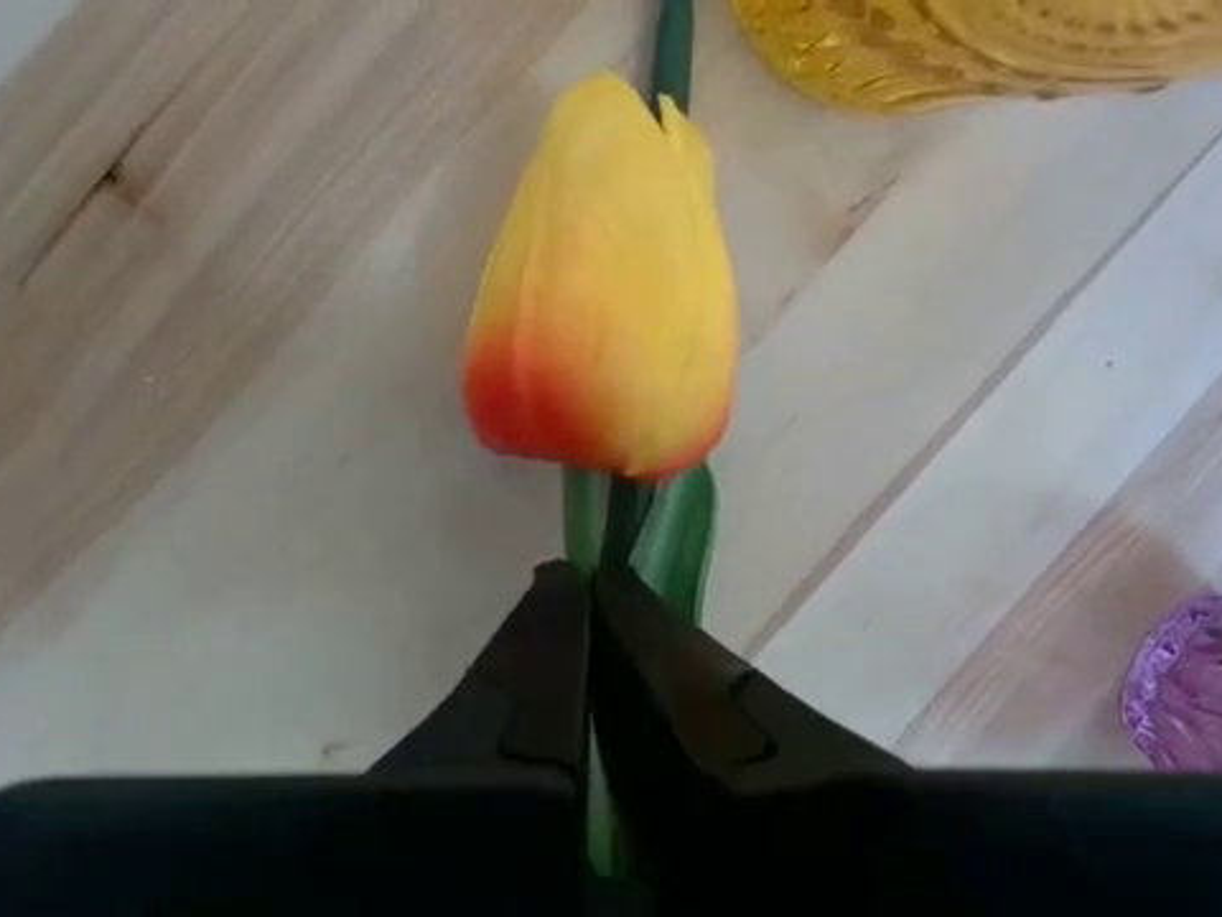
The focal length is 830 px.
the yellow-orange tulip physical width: 3 cm
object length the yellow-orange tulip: 4 cm
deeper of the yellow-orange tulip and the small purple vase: the small purple vase
